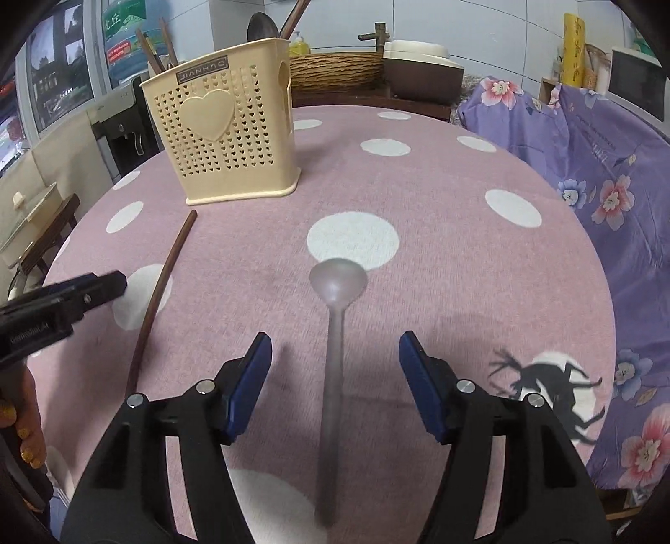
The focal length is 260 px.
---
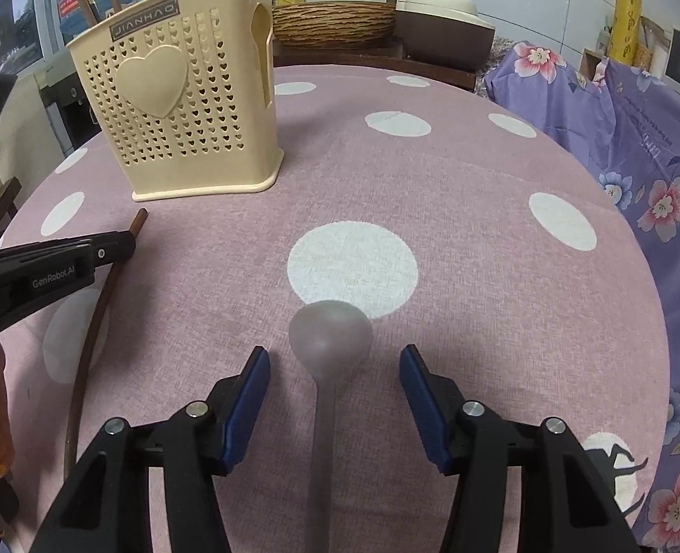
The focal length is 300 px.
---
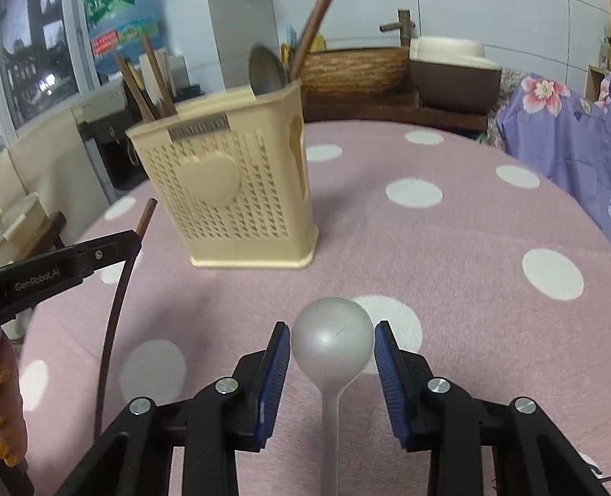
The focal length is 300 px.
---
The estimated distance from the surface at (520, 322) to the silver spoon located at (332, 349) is 16.9cm.
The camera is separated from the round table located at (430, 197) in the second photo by 19.9cm.
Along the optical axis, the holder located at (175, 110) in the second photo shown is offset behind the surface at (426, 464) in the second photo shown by 4.8cm.
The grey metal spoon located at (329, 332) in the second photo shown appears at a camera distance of 13.2cm.
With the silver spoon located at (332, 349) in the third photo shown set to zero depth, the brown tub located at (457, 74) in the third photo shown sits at 39.4cm.
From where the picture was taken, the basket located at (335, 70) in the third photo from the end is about 60.7cm away.
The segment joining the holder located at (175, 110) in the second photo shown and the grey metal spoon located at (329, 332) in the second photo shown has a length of 16.6cm.
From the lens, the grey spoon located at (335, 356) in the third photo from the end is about 13.6cm away.
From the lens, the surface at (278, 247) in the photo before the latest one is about 16.9cm away.
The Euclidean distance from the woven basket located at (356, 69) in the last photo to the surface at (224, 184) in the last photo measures 63.9cm.
